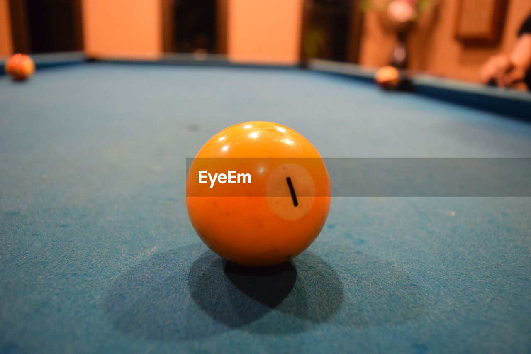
<question>Does the width of the billiard ball seen at <262, 200> exceed 90 mm? True or false?</question>
<answer>false</answer>
<question>Find the depth of the billiard ball seen at <262, 200>. Roughly is fine.</question>
<answer>approximately 224 mm</answer>
